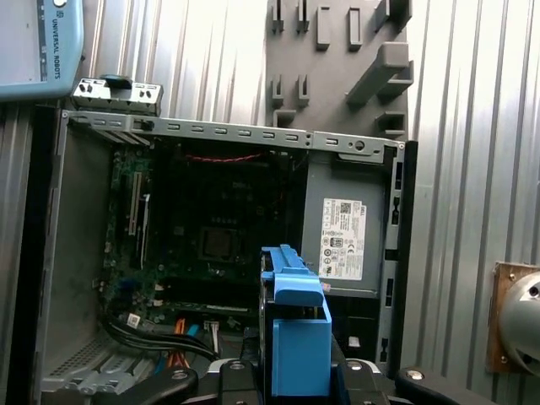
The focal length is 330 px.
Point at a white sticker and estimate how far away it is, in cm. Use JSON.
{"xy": [343, 215], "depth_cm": 32.6}
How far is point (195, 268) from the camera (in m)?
0.457
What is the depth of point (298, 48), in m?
0.482
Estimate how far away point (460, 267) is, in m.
0.489
